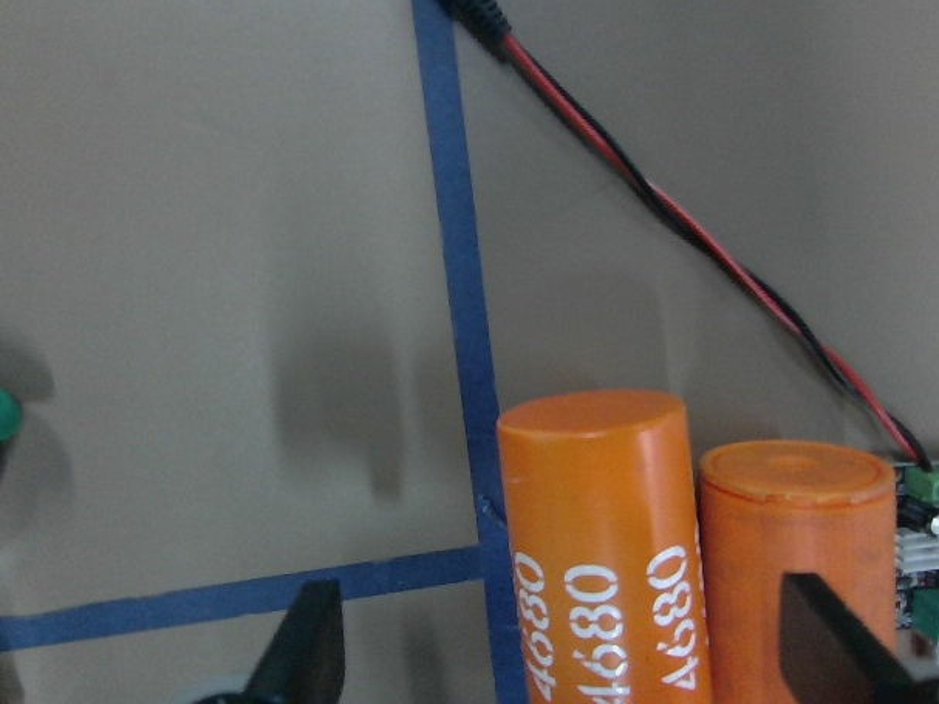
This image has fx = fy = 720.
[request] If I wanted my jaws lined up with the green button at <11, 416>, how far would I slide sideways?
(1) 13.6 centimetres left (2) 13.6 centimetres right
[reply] 1
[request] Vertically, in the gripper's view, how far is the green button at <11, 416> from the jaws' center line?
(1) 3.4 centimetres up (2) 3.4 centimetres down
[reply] 1
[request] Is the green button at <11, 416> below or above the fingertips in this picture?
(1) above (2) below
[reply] 1
